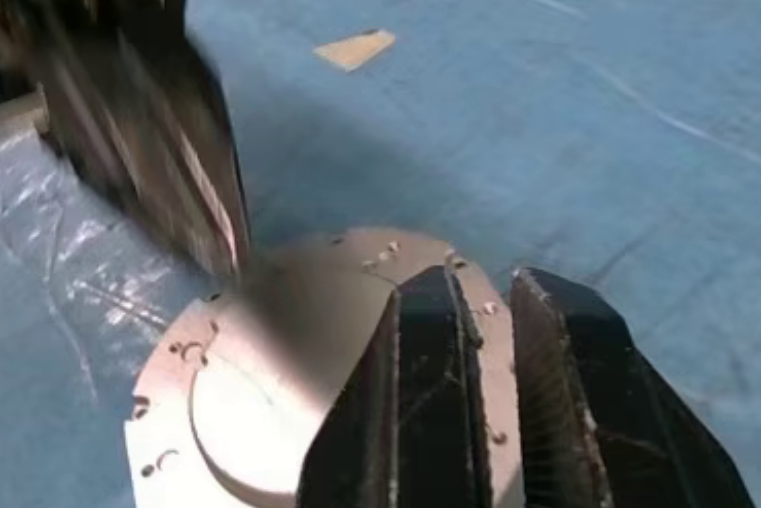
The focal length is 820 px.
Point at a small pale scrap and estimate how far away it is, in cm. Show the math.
Pixel: (350, 52)
Edge pixels: (327, 61), (393, 40)
Size in pixels = sqrt((393 - 327)^2 + (61 - 40)^2) = 69 px
Physical size: about 2.7 cm
Distance from the camera = focal length * physical size / size in pixels = 820 * 2.7 / 69 = 32.1 cm
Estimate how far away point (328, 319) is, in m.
0.20
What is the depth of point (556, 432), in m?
0.07
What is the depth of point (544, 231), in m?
0.24
